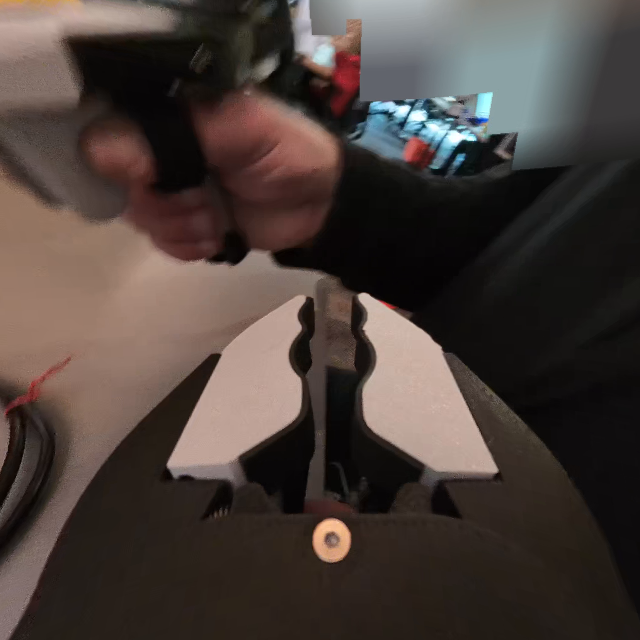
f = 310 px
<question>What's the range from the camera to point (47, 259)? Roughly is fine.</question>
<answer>24 cm, roughly.</answer>
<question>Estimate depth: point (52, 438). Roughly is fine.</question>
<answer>Roughly 17 cm from the viewpoint.</answer>
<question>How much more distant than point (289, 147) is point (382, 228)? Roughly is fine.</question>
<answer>Looks like 7 cm.</answer>
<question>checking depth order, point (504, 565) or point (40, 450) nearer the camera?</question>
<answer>Point (504, 565) sits closer.</answer>
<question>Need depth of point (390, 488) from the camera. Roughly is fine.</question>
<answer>About 7 cm.</answer>
